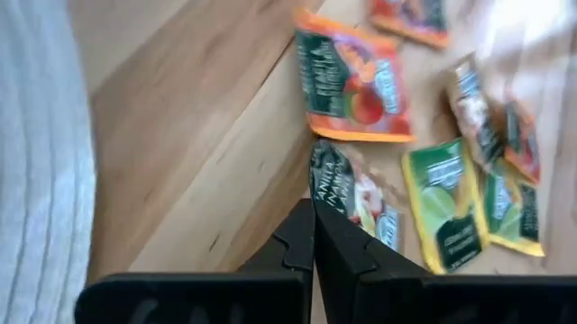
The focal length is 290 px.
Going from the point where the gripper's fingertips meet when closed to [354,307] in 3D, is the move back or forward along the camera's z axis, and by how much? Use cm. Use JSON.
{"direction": "back", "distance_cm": 4.9}

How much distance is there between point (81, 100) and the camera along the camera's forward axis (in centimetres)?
9.3

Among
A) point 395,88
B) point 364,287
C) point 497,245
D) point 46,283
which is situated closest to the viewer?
point 364,287

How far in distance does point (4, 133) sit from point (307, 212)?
0.298ft

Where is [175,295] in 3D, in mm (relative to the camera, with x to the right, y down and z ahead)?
(-14, 16, 35)

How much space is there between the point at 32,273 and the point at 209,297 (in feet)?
0.27

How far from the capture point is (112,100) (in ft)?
0.32

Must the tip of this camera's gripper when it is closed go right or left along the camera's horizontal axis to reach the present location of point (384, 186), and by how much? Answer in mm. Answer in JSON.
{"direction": "right", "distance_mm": 40}

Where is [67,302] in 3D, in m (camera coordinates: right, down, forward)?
(-0.066, 0.041, 0.085)

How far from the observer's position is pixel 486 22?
242mm

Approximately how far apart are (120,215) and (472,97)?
8.79 inches

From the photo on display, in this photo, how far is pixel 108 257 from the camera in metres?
0.09

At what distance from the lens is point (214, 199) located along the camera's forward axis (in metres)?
0.11

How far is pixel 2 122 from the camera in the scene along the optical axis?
8.3 centimetres

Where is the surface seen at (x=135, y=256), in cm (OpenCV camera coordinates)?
(-5.1, 3.0, 9.6)

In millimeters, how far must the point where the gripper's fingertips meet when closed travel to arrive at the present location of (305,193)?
23

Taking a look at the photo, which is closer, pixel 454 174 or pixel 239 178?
pixel 239 178

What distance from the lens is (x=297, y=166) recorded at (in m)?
0.13

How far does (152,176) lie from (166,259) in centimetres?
2.9

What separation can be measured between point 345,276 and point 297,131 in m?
0.08

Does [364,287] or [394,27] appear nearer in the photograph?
[364,287]

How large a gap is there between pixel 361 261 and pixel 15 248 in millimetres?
94

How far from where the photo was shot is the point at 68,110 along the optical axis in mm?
91

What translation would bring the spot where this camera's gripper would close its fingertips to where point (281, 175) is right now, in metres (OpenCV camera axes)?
(-0.014, -0.014, 0.018)

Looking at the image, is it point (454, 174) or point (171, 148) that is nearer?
point (171, 148)

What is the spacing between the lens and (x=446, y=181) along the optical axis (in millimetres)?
180

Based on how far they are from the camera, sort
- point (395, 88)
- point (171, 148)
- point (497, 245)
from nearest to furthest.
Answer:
point (171, 148), point (395, 88), point (497, 245)
